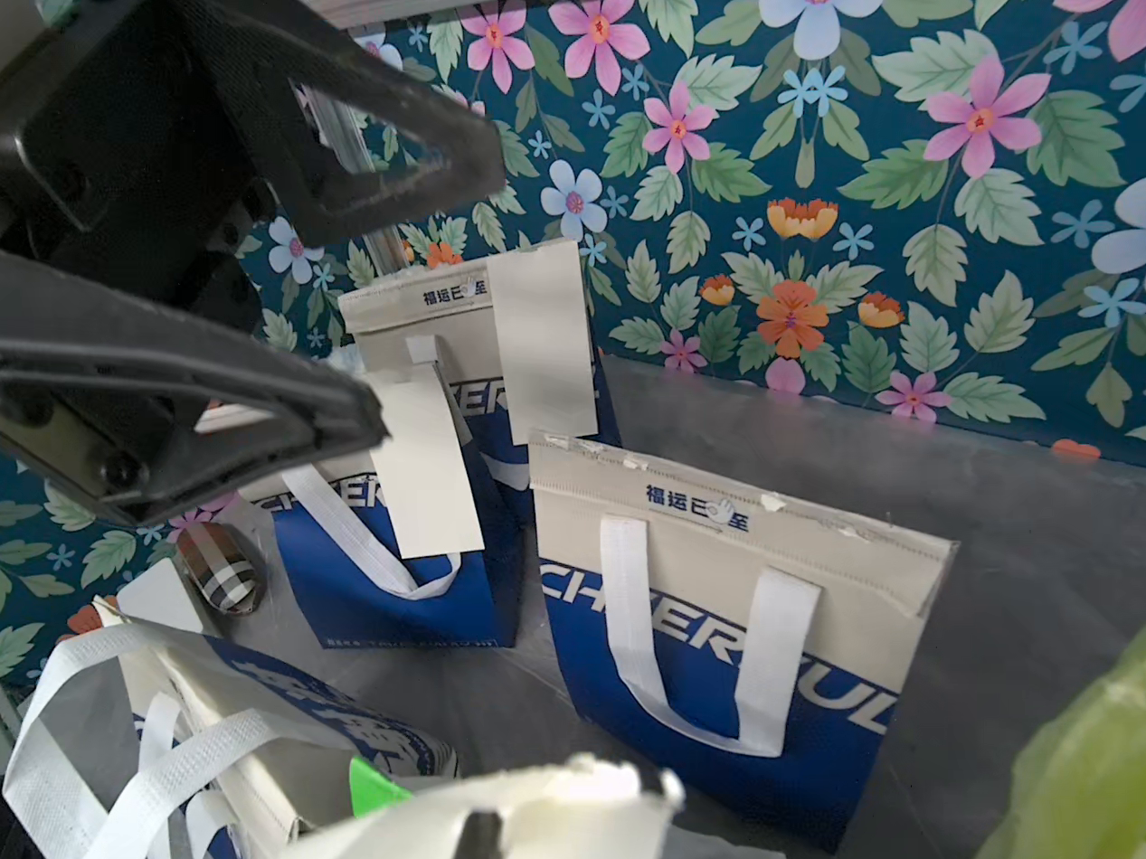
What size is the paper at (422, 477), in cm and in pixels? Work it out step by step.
Actual size: about 13.8 cm
Edge pixels: (396, 369), (441, 556)
Size in pixels = sqrt((441 - 396)^2 + (556 - 369)^2) = 192 px
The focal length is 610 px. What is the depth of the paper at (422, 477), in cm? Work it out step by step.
Distance = focal length * actual size / size in pixels = 610 * 13.8 / 192 = 43.8 cm
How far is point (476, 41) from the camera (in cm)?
63.8
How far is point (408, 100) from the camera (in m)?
0.130
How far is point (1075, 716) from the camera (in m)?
0.155
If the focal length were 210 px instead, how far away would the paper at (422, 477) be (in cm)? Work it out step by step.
Distance = focal length * actual size / size in pixels = 210 * 13.8 / 192 = 15.1 cm
